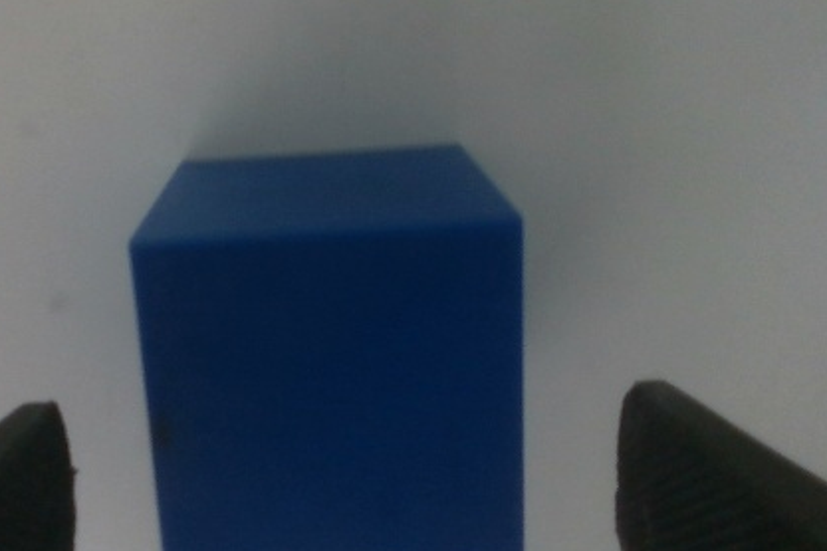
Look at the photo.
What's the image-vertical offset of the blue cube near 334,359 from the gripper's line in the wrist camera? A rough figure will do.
Jog 1 cm up.
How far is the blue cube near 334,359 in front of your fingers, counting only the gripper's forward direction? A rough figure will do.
I'd say 1 cm.
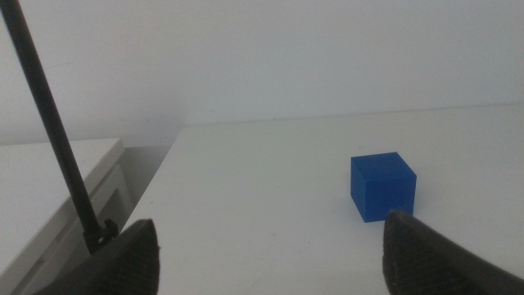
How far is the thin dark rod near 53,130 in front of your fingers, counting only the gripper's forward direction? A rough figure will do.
I'd say 31 cm.
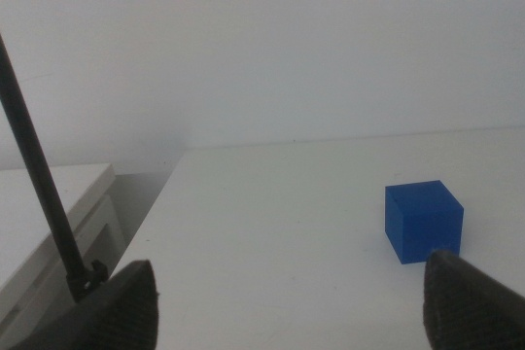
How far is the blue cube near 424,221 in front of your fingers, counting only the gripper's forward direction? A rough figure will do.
I'd say 23 cm.
